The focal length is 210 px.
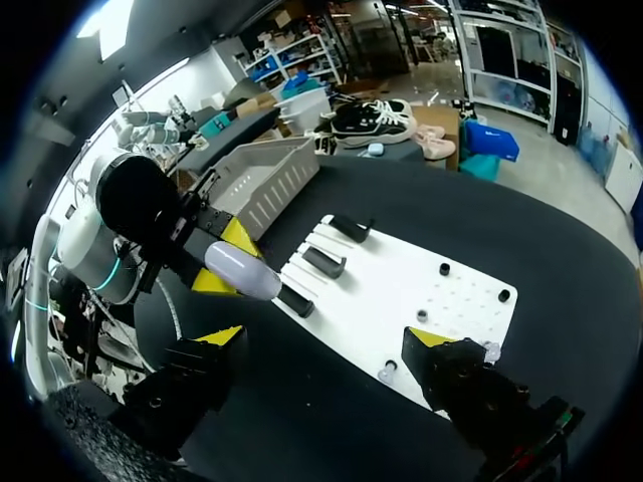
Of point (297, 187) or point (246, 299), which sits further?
point (297, 187)

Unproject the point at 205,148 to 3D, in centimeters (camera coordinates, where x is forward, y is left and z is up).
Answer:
(135.7, 97.1, 83.9)

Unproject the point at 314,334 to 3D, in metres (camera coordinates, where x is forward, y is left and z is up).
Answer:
(0.236, 0.013, -0.098)

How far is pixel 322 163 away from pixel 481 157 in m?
1.023

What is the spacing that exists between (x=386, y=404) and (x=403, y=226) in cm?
22.8

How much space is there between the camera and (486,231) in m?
0.227

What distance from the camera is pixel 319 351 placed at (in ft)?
0.745

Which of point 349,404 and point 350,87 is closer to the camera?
point 349,404

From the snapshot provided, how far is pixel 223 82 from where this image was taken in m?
3.160

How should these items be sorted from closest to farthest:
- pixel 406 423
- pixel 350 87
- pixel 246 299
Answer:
pixel 406 423 → pixel 246 299 → pixel 350 87

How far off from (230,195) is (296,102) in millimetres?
1303

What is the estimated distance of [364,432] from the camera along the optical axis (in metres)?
0.157

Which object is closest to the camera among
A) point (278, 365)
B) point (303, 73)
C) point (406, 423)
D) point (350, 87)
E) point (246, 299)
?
point (406, 423)

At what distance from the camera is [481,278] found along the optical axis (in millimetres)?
195

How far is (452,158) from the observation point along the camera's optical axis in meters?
0.838

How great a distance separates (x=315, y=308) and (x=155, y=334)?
16.73 inches

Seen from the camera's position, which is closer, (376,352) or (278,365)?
(376,352)

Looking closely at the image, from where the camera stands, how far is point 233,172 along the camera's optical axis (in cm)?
59.1

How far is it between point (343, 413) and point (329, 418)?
17 mm

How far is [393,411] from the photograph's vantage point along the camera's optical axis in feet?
0.529

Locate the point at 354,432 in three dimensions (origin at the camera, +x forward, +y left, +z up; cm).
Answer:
(16.0, -2.9, -18.8)

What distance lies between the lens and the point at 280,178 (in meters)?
0.369

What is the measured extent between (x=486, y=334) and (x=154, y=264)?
0.334m
